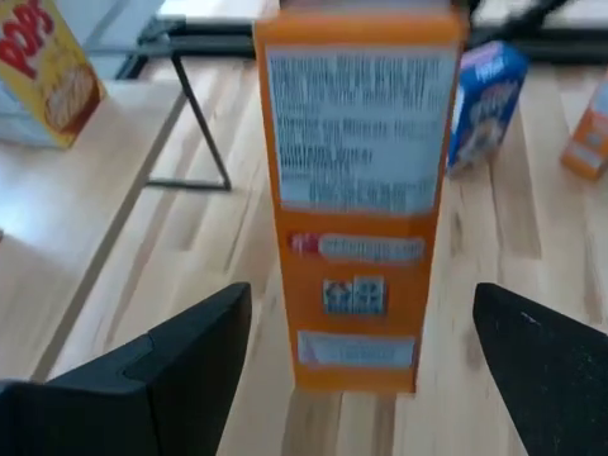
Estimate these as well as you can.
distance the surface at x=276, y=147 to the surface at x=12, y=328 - 242 millimetres
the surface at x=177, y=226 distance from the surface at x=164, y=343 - 411 millimetres
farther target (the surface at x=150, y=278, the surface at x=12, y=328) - The surface at x=150, y=278
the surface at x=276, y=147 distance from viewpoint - 91 millimetres
